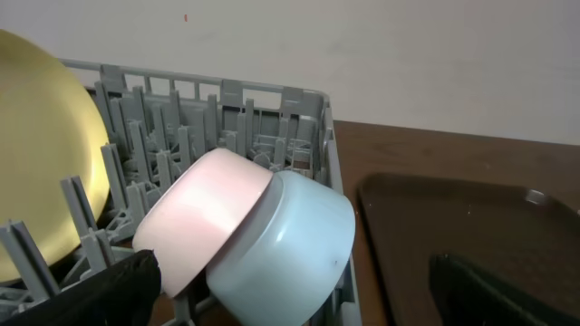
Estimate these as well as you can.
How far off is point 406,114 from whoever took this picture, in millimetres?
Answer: That's 598 millimetres.
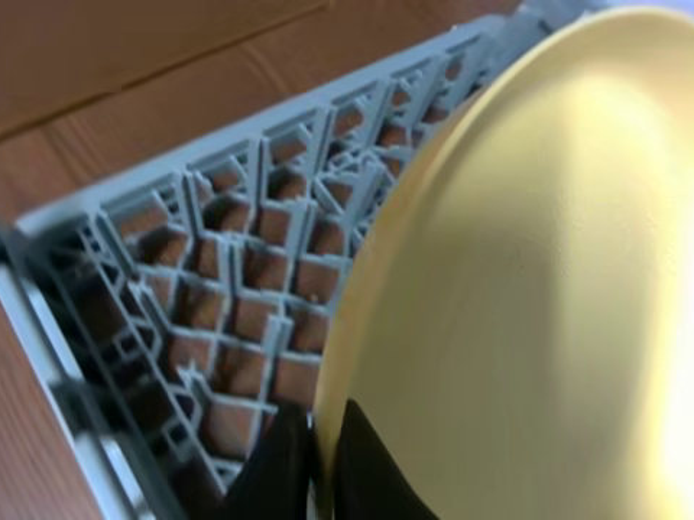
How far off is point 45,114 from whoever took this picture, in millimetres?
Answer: That's 365 millimetres.
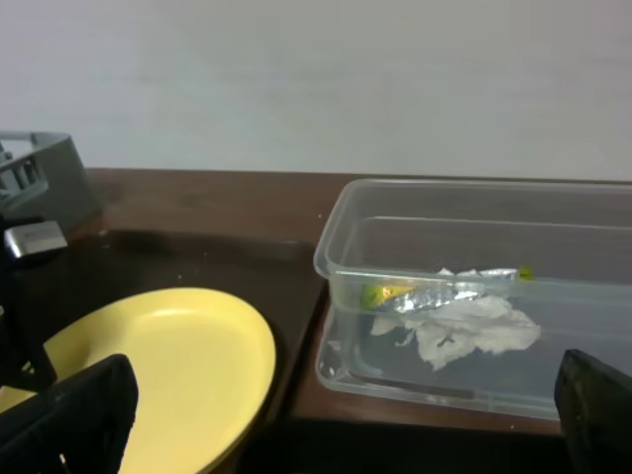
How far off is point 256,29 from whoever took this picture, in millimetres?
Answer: That's 533 millimetres.
